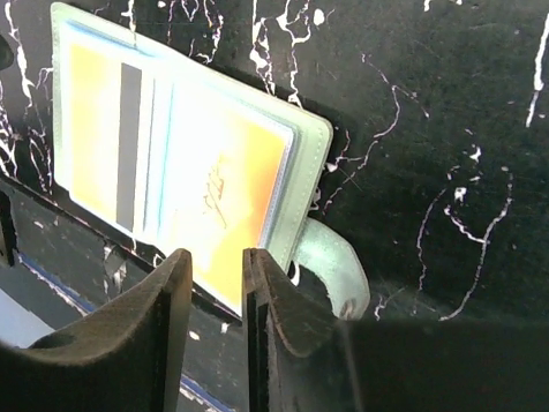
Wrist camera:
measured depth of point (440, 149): 0.146m
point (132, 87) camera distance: 0.194m
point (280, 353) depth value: 0.063m
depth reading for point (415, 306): 0.171m
